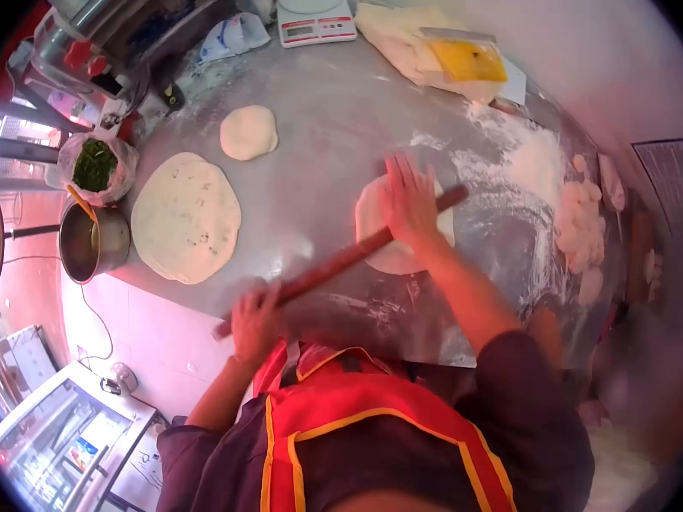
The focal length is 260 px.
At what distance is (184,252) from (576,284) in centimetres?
102.1

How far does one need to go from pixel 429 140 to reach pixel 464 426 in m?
0.472

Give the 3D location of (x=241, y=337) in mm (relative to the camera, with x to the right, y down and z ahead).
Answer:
(-160, 129, 383)

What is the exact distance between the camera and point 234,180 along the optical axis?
42.1 cm

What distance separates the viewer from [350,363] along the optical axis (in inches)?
17.75

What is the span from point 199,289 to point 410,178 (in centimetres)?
42.4

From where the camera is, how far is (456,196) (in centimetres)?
46.3

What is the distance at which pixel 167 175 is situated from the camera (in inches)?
15.71

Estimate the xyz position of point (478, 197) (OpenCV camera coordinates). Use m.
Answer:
(0.286, -0.123, 0.485)

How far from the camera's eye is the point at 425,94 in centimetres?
44.3

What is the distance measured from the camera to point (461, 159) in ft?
1.548

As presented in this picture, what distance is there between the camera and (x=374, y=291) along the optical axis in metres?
0.485

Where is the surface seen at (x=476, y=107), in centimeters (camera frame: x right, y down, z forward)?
(29.8, -33.3, 45.6)

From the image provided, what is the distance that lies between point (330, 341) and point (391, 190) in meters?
0.314

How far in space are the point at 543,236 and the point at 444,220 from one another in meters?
0.316

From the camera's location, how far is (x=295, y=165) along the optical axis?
0.428m

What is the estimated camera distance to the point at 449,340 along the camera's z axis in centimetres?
53.5
